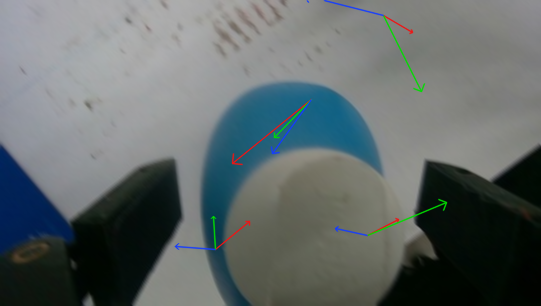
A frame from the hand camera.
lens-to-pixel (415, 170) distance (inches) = 10
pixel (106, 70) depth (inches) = 9
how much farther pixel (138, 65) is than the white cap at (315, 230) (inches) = 7
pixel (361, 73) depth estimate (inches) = 9
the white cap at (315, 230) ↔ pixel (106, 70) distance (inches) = 10
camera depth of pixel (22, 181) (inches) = 9
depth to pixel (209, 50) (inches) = 9
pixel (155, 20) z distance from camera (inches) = 9
